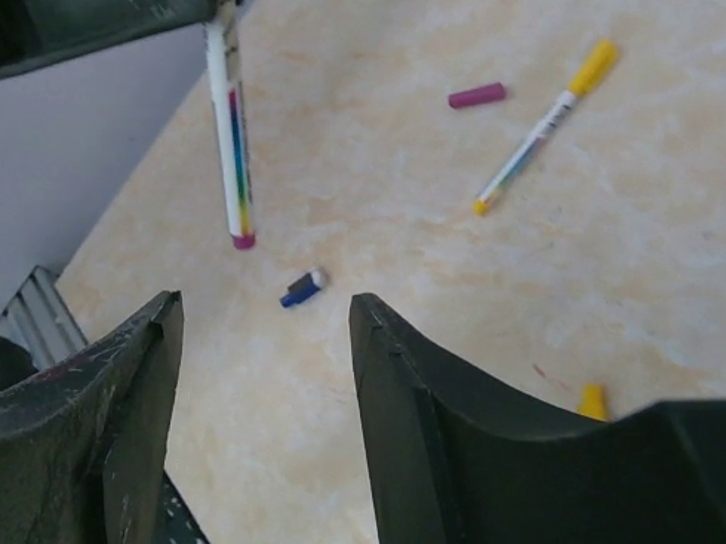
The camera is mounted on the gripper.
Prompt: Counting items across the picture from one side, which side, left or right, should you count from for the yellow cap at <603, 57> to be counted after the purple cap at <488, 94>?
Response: Left.

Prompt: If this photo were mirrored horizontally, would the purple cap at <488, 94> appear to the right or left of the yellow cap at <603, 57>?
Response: Right.

